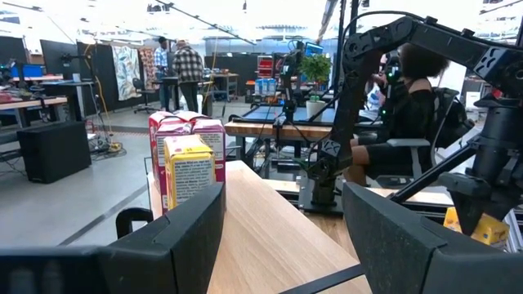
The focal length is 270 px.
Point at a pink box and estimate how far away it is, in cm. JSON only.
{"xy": [207, 127], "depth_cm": 34.8}
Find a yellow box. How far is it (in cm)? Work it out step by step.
Pixel: (189, 155)
Edges: (166, 172), (214, 169)
Apparent size = √((214 - 166)² + (172 - 169)²) = 48 px
Physical size ≈ 4.5 cm
Depth = focal length × physical size / apparent size = 270 × 4.5 / 48 = 25.3 cm
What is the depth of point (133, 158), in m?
3.562
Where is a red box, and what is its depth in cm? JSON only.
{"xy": [173, 127], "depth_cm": 34.0}
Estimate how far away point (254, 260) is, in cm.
28.3
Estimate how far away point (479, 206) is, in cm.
39.1
